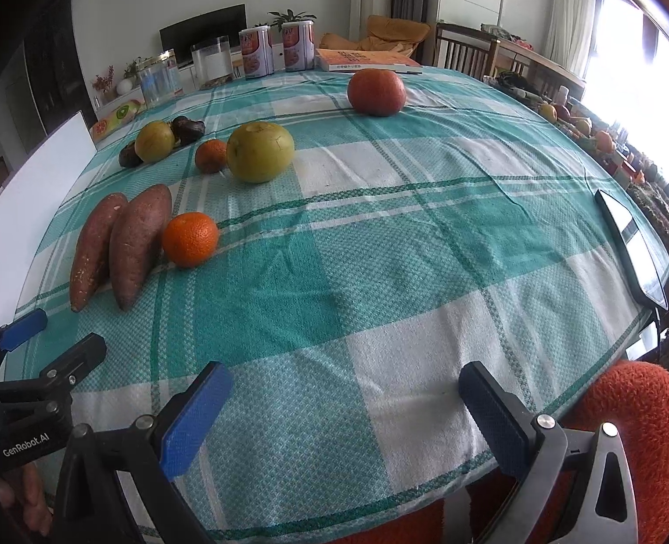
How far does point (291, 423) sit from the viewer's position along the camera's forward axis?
0.315ft

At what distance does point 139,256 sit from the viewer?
128 mm

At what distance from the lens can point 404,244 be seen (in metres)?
0.150

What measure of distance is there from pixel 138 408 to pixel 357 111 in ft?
1.110

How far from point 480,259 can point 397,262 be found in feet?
0.174

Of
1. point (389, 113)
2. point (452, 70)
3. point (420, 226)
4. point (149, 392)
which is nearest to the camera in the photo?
point (149, 392)

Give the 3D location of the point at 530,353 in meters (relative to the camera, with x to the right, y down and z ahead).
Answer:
(0.102, 0.041, 0.109)

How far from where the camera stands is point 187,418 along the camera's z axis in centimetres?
6.8

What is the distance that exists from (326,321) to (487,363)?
0.080 meters

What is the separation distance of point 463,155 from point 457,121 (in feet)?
0.309

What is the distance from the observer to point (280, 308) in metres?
0.128

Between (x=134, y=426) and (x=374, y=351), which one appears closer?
(x=134, y=426)

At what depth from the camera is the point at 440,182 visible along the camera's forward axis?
0.192 meters

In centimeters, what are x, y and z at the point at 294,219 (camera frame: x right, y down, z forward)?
(-2.5, -3.2, 16.4)

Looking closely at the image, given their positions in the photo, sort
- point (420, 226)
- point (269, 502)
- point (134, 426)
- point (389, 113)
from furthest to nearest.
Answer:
point (389, 113), point (420, 226), point (269, 502), point (134, 426)

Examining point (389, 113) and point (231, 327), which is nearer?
point (231, 327)

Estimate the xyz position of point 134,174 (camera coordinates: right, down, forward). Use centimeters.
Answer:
(-22.2, -11.1, 22.6)

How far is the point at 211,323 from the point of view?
12.3 centimetres

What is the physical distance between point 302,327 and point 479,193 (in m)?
0.167

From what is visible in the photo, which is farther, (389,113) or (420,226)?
(389,113)

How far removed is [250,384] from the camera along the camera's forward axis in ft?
0.345

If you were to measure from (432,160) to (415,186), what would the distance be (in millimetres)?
52

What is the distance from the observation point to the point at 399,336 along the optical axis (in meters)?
0.118
